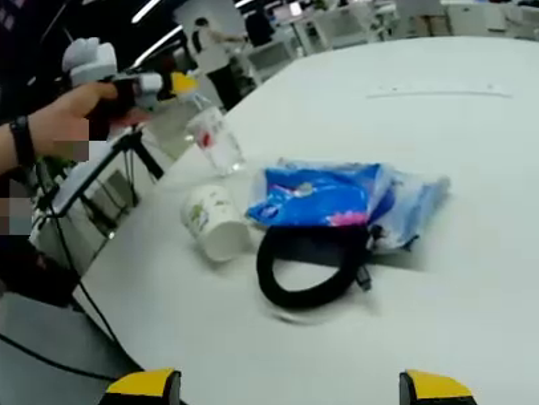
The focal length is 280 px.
Operator: How far into the scene is the white paper cup located at (211,218), counting from the camera?
Robot: 0.30 meters
Operator: What would you say the width of the white paper cup located at (211,218) is?
Robot: 0.06 meters
